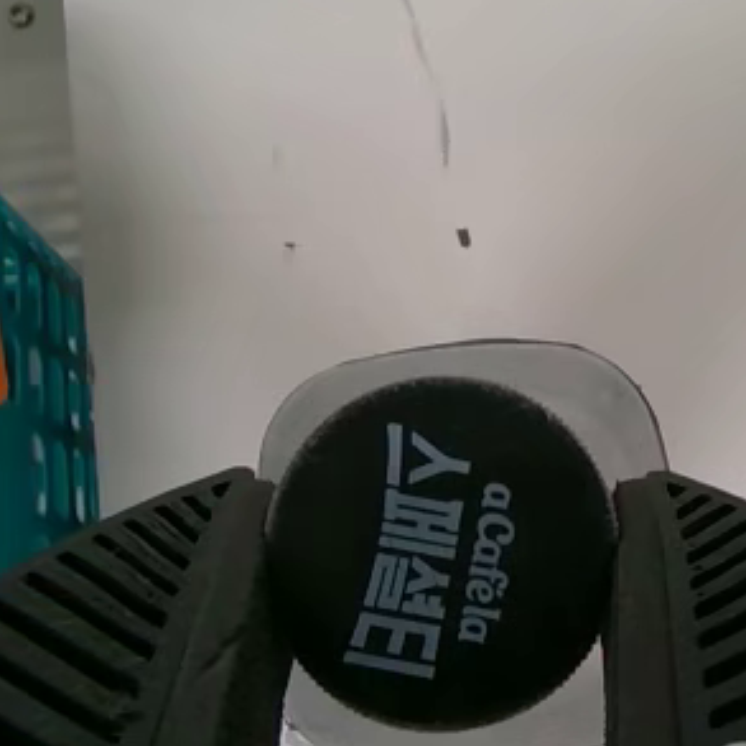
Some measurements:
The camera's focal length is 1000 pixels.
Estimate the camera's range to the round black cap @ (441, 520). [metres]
~0.110 m
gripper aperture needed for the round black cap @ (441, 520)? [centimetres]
~3.8 cm
